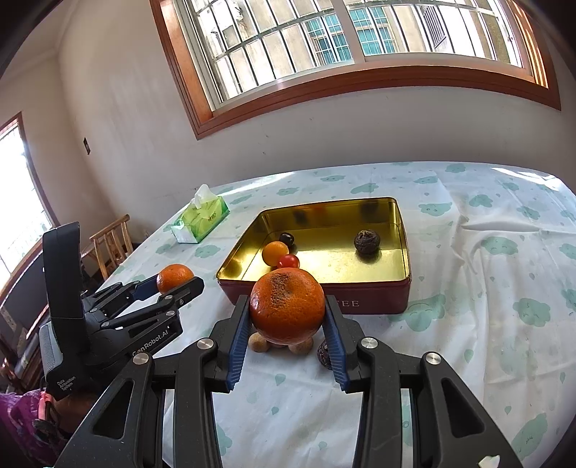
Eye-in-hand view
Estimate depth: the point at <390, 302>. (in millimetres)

The camera is 203 millimetres from the point at <390, 302>.

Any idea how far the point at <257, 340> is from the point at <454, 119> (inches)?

My estimate is 29.4 inches.

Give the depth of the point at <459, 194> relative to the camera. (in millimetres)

Somewhere near 333 millimetres.

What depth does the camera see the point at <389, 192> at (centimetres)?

Close to 42.0 centimetres.

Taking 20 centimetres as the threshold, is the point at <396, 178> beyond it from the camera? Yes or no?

Yes.

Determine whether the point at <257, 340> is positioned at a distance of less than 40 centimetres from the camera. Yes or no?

Yes.

